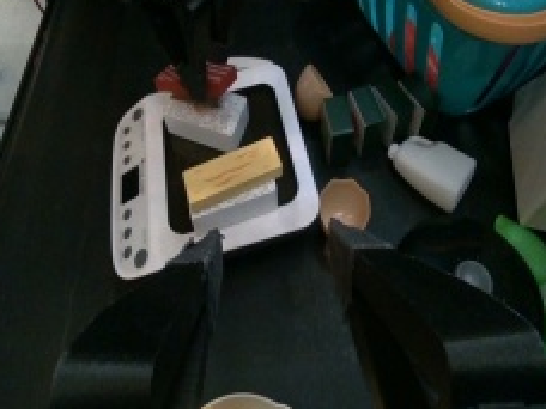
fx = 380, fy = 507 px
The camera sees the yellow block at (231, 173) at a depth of 11.7 in.
